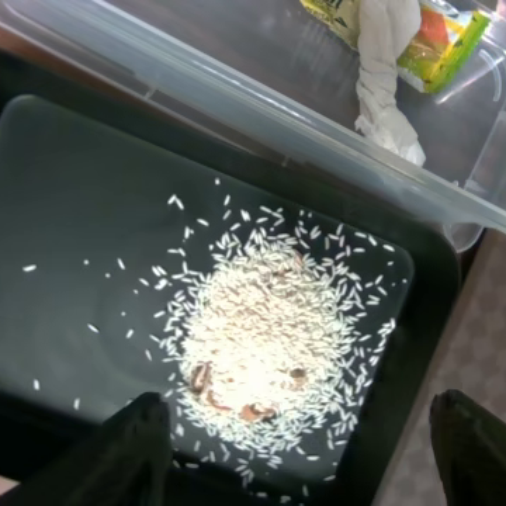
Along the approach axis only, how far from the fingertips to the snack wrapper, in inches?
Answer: 8.2 in
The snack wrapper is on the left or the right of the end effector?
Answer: right
